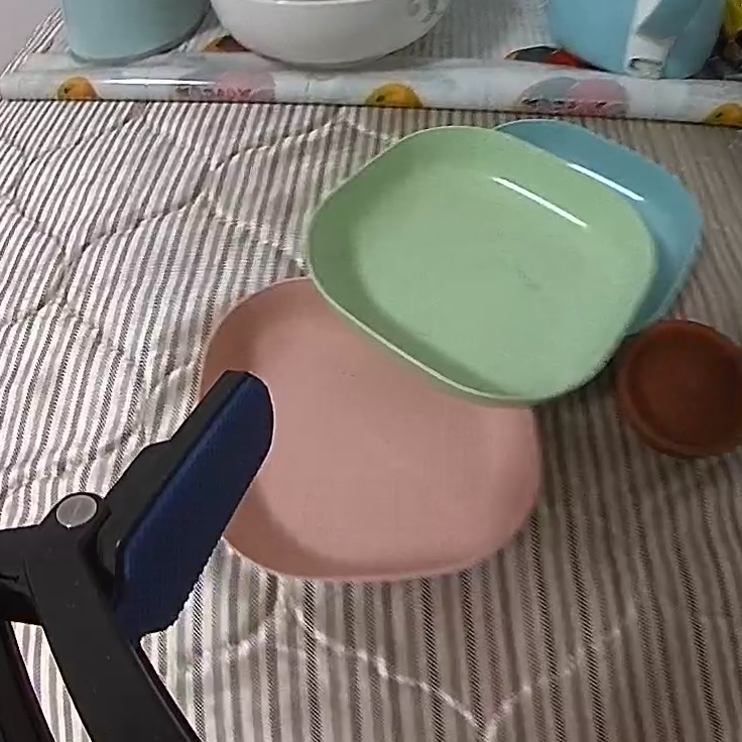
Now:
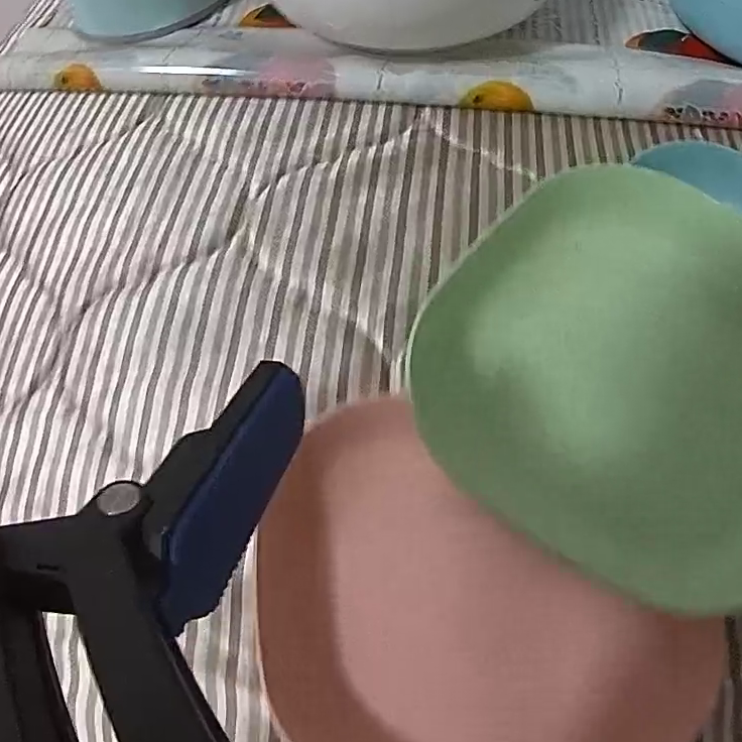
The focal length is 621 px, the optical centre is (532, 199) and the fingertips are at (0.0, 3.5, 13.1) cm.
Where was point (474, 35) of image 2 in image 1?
[378, 51]
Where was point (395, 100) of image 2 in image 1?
[320, 101]
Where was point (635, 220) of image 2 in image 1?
[474, 164]
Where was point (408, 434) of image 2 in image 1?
[316, 306]
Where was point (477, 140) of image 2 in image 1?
[379, 128]
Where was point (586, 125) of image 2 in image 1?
[464, 116]
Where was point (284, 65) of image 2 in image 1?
[236, 76]
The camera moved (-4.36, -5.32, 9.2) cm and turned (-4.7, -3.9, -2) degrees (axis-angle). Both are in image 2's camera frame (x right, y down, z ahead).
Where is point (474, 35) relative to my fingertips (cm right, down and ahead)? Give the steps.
Same point in image 1: (378, 51)
Lens distortion: too large to triangulate
Depth: about 30.7 cm
Right of the camera: about -3.0 cm
Down from the camera: about -8.3 cm
From the fingertips = (right, down, depth) - fingertips = (-3.0, -8.3, 30.7) - (0.0, 3.5, 13.1) = (-3.0, -11.8, 17.6) cm
Would the fingertips close on that exact spot? no
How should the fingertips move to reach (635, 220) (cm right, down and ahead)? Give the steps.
Same point in image 1: (474, 164)
Lens distortion: small
With the camera's turn undone = (474, 164) rotated by (4.7, 3.9, 2) degrees = (518, 111)
Parallax in x = 518 - 635 = -117 px
Pixels from centre = 518 - 532 = -14 px
Depth = (focal length * move right - pixels from centre * move ahead) / parallax = (621 * (-4.36) - (-14) * 9.2) / (-117) = (-2707.56 - (-128.8)) / (-117) = -2578.76 / (-117) = 22.0 cm
Right of the camera = (x - centre x) * depth / focal length = (635 - 532) * 22.0 / 621 = 3.6 cm
Down from the camera = (y - centre y) * depth / focal length = (220 - 199) * 22.0 / 621 = 0.7 cm
From the fingertips = (right, down, depth) - fingertips = (3.6, 0.7, 22.0) - (0.0, 3.5, 13.1) = (3.6, -2.8, 8.9) cm
Would the fingertips close on that exact spot? no
